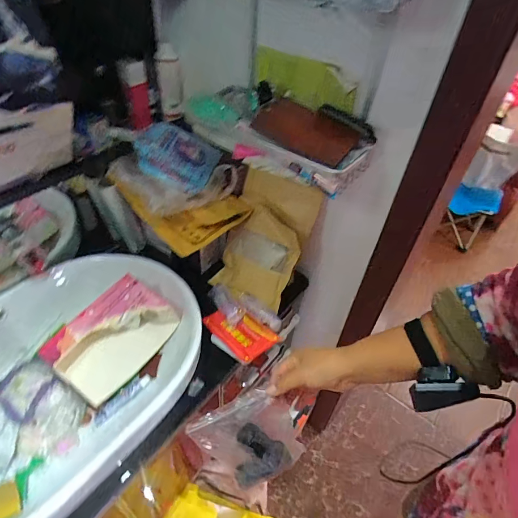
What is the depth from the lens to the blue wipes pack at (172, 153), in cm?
77.4
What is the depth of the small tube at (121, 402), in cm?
69.6
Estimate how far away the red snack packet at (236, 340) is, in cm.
76.7
